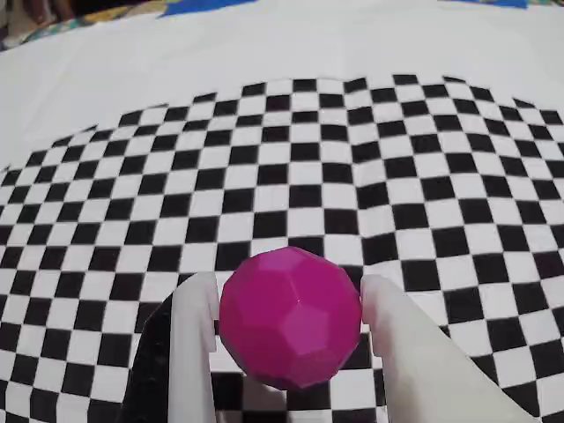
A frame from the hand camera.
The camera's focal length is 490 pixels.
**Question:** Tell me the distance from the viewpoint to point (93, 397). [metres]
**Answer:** 0.201 metres

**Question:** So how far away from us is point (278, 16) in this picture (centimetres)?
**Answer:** 46.9 centimetres

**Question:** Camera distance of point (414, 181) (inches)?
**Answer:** 11.5 inches

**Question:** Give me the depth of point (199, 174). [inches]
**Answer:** 12.1 inches

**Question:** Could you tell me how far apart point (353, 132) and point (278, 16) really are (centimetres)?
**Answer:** 21.1 centimetres

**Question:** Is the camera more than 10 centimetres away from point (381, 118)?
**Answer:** yes

